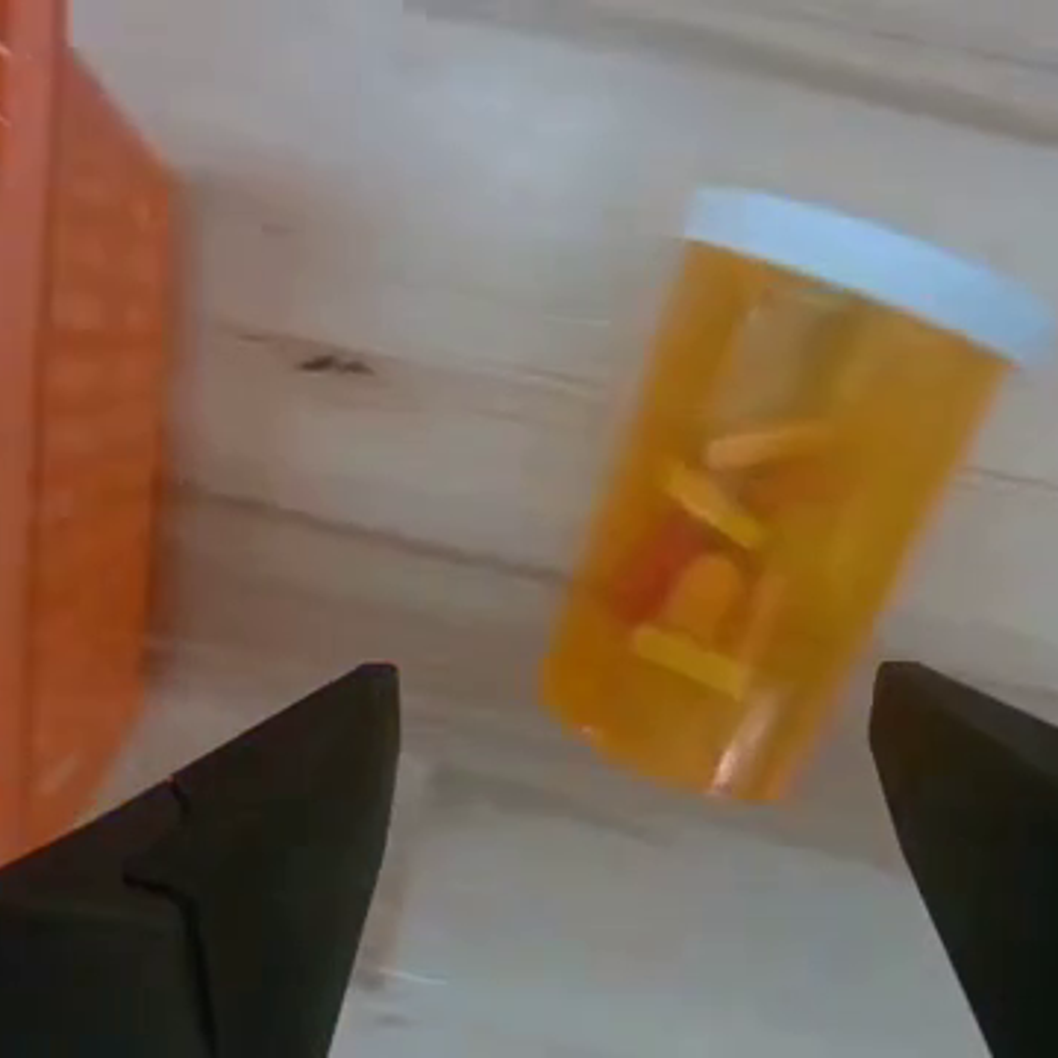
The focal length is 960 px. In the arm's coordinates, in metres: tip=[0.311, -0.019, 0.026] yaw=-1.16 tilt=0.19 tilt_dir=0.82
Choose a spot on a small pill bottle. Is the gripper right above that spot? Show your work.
Small pill bottle: at (794, 501)
Spot straight below the gripper: (634, 628)
Gap right in the image ≈ 0.022 m
Gap up in the image ≈ 0.019 m
Image right, in the arm's axes = (cos(yaw), sin(yaw)) = (cos(-1.16), sin(-1.16)) = (0.399, -0.917)
Image up, in the arm's axes = (-sin(yaw), cos(yaw)) = (0.917, 0.399)
Move = gap right × image right + gap up × image up = 0.022 × (0.399, -0.917) + 0.019 × (0.917, 0.399) = (0.026, -0.013) m
Target = tip + move = (0.311, -0.019) + (0.026, -0.013) = (0.337, -0.032) m
Length of the move = √(0.026² + (-0.013)²) = 0.029 m
Lined up (within 0.02 m)? 0.029 ≥ 0.02, so no
